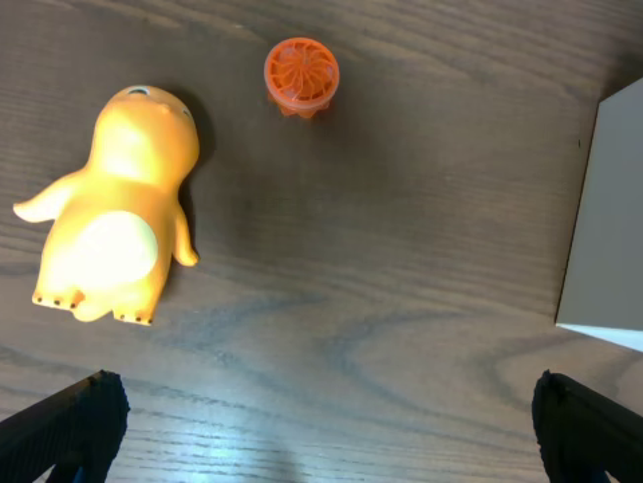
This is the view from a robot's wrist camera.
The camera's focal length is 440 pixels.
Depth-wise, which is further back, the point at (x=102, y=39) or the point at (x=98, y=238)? The point at (x=102, y=39)
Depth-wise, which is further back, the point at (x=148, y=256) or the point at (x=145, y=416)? The point at (x=145, y=416)
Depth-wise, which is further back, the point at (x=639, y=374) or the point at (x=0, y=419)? The point at (x=639, y=374)
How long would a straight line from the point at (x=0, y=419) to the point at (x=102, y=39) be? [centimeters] 26.1 cm
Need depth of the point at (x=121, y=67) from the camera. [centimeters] 30.7 cm
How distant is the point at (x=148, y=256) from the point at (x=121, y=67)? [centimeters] 15.6 cm
